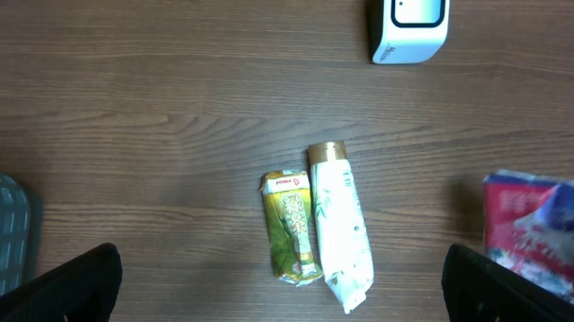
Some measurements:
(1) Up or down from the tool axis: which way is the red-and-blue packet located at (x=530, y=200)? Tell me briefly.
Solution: The gripper should go down.
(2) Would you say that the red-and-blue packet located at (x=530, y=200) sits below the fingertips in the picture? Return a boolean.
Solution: False.
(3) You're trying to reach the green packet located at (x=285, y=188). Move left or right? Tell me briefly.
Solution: Looks like right.
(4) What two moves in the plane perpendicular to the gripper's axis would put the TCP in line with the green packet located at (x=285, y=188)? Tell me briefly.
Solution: It's 1.0 cm to the right and 13.0 cm down.
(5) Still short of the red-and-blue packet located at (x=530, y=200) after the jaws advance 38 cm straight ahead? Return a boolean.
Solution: False
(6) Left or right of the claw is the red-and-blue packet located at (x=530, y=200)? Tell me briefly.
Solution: I'd say right.
